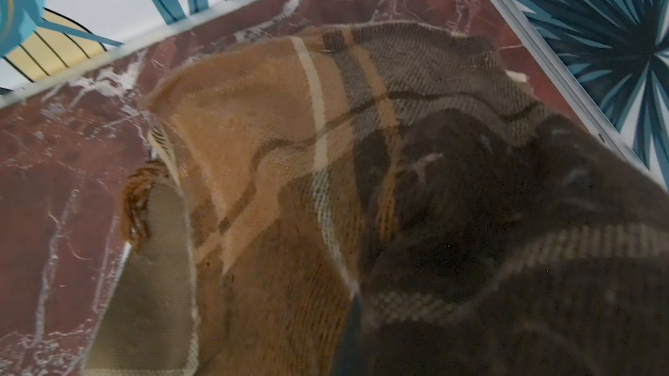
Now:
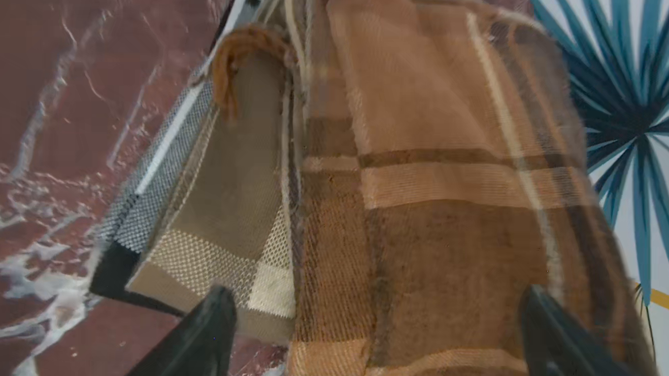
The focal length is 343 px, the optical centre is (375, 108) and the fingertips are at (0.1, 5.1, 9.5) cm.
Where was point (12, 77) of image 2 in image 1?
[24, 267]
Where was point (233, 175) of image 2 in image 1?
[147, 300]
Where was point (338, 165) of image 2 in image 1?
[211, 244]
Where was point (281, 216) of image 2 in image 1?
[197, 318]
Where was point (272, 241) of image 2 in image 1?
[193, 346]
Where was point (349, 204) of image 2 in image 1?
[217, 277]
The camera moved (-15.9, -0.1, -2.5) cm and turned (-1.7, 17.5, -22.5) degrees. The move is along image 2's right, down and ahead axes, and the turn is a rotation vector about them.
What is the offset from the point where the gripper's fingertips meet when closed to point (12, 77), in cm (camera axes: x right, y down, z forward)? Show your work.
In image 1: (24, 267)
Lens distortion: small
Corrected for the turn = (24, 267) rotated by (1.7, -17.5, 22.5) degrees = (-362, 87)
Parallax in x = -362 - 12 = -374 px
Pixels from centre = -362 - 375 = -737 px
Depth = (focal length * move right - pixels from centre * move ahead) / parallax = (343 * (-15.9) - (-737) * (-2.5)) / (-374) = (-5453.7 - 1842.5) / (-374) = -7296.2 / (-374) = 19.5 cm
Right of the camera = (x - centre x) * depth / focal length = (12 - 375) * 19.5 / 343 = -20.6 cm
Down from the camera = (y - centre y) * depth / focal length = (77 - 108) * 19.5 / 343 = -1.8 cm
From the fingertips = (right, down, depth) - fingertips = (-20.6, -1.8, 19.5) - (0.1, 5.1, 9.5) = (-20.7, -6.9, 10.0) cm
Between the fingers? no
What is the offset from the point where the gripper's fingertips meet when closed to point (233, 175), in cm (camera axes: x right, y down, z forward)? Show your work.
In image 1: (147, 300)
Lens distortion: small
Corrected for the turn = (147, 300) rotated by (1.7, -17.5, 22.5) degrees = (-129, 193)
Parallax in x = -129 - 233 = -362 px
Pixels from centre = -129 - 375 = -504 px
Depth = (focal length * move right - pixels from centre * move ahead) / parallax = (343 * (-15.9) - (-504) * (-2.5)) / (-362) = (-5453.7 - 1260) / (-362) = -6713.7 / (-362) = 18.5 cm
Right of the camera ≈ -7.7 cm
Down from the camera ≈ 3.3 cm
From the fingertips = (right, down, depth) - fingertips = (-7.7, 3.3, 18.5) - (0.1, 5.1, 9.5) = (-7.8, -1.8, 9.0) cm
Between the fingers? no
